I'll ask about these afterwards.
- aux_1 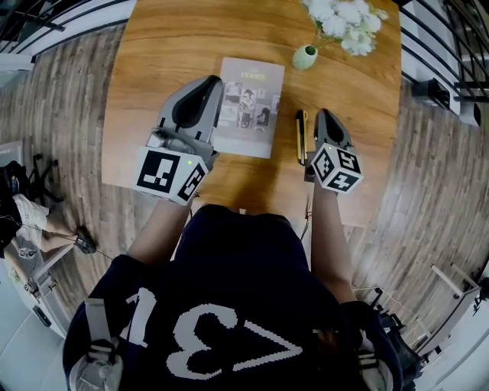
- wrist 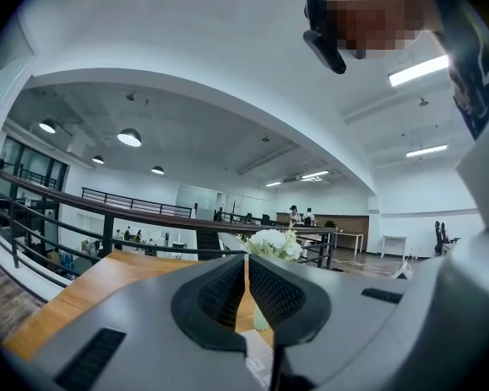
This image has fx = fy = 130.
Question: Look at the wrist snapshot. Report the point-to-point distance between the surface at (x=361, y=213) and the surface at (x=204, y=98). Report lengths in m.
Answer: approx. 6.16 metres

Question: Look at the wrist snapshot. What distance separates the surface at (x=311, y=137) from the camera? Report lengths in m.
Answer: approx. 1.56 metres

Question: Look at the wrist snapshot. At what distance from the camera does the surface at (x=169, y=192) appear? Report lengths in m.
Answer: approx. 6.30 metres

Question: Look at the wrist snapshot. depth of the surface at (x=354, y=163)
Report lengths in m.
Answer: approx. 2.32 metres

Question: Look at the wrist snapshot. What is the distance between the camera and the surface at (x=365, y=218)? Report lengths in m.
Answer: approx. 3.84 metres

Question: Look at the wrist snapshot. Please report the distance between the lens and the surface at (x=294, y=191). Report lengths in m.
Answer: approx. 6.83 metres

